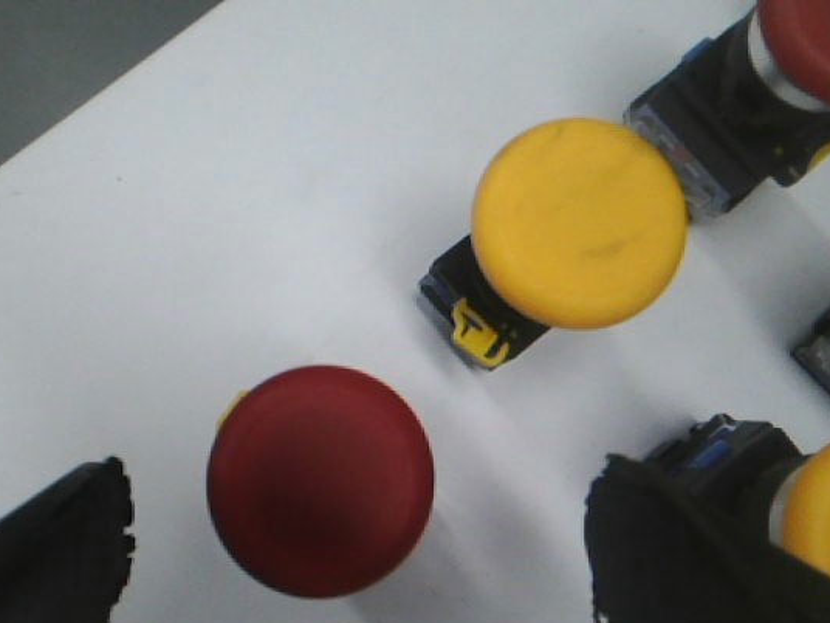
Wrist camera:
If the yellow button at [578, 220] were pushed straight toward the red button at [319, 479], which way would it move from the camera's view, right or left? left
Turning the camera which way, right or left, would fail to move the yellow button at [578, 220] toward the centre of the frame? left
